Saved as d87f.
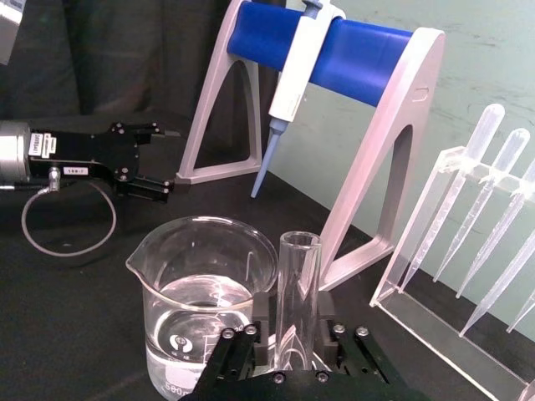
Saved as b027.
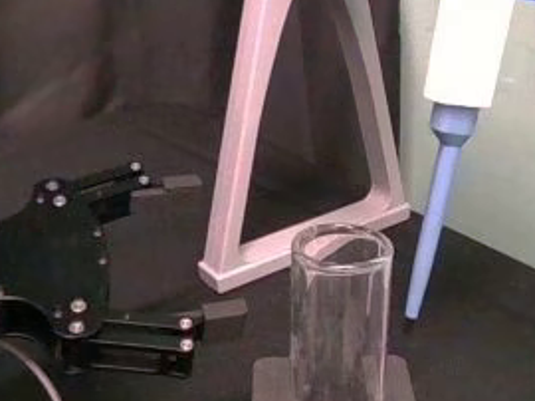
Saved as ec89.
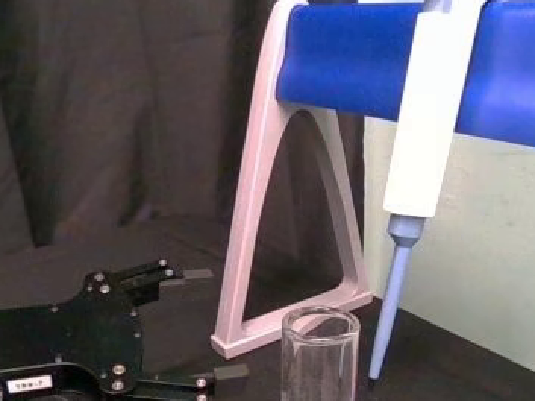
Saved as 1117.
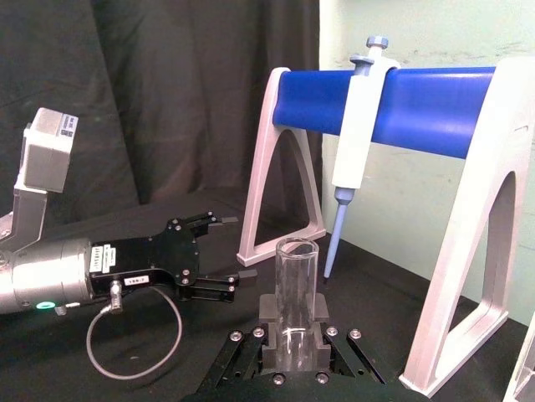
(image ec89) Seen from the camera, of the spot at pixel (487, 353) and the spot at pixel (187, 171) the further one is the spot at pixel (187, 171).
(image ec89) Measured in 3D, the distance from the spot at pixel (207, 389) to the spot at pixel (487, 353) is 28.8 cm.
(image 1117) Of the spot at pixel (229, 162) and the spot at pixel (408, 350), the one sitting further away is the spot at pixel (229, 162).
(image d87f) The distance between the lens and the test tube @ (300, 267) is 13.8 cm.
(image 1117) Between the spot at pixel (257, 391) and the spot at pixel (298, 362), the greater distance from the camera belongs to the spot at pixel (298, 362).
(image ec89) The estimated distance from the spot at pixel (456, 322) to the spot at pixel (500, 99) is 67.8 cm.
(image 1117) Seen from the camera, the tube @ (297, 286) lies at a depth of 13.9 cm.
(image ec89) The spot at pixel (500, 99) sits 30.4 cm from the camera.
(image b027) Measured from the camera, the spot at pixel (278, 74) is 94.2 cm away.
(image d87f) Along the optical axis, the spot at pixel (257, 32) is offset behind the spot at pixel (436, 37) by 14.9 cm.
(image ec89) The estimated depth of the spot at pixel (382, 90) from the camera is 37.0 cm.
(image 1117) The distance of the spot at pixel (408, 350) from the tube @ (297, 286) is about 28.3 cm.
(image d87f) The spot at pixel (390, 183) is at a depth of 38.9 cm.
